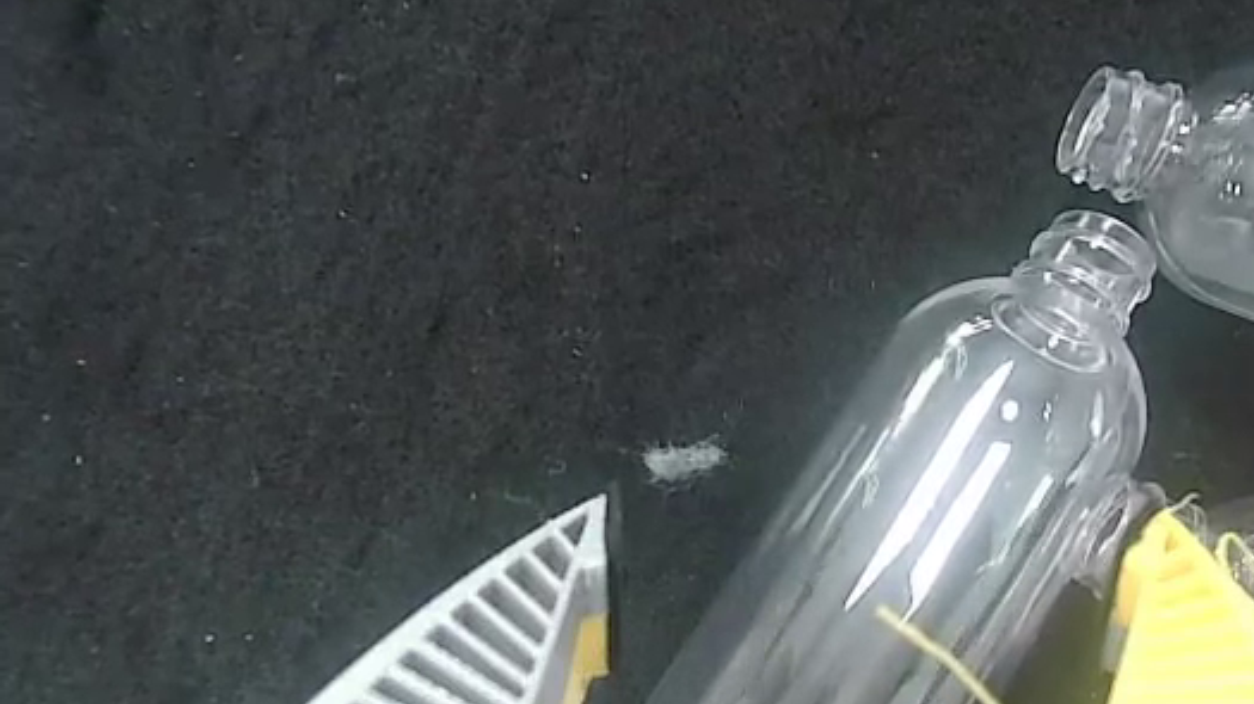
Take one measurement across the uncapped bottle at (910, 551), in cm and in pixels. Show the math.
Physical span: about 3.9 cm
Opposite edges: (799, 480), (1038, 633)
Span in the image = sqrt((1038 - 799)^2 + (633 - 480)^2) = 284 px
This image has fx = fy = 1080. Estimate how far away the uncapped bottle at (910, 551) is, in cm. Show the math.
Distance from the camera = focal length * physical span / span in the image = 1080 * 3.9 / 284 = 14.8 cm
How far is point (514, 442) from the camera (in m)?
0.18
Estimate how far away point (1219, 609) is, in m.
0.12
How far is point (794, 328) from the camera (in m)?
0.19
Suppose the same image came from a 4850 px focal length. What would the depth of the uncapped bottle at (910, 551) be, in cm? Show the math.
Distance from the camera = focal length * physical span / span in the image = 4850 * 3.9 / 284 = 66.6 cm
